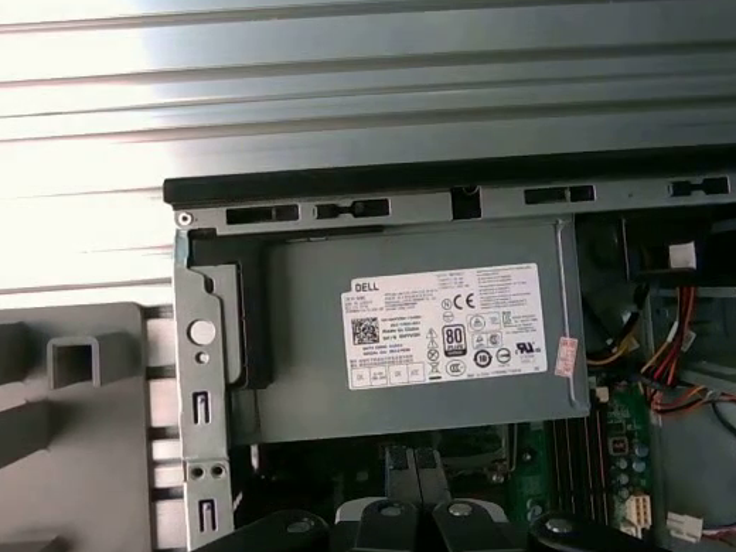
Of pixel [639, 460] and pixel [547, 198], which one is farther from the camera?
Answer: Out of pixel [547, 198] and pixel [639, 460], the one further from the camera is pixel [639, 460].
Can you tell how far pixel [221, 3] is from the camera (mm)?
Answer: Pixel [221, 3] sits 379 mm from the camera.
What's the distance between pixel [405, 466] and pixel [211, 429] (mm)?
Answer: Measured in 3D, the distance from pixel [405, 466] to pixel [211, 429] is 84 mm.
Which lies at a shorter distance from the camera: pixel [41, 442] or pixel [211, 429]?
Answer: Comparing pixel [41, 442] with pixel [211, 429], the nearer to the camera is pixel [211, 429].
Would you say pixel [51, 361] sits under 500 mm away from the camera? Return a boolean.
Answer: True
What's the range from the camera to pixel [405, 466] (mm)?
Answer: From where the picture was taken, pixel [405, 466] is about 149 mm away.
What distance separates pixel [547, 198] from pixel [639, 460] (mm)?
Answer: The actual distance between pixel [547, 198] and pixel [639, 460] is close to 226 mm.
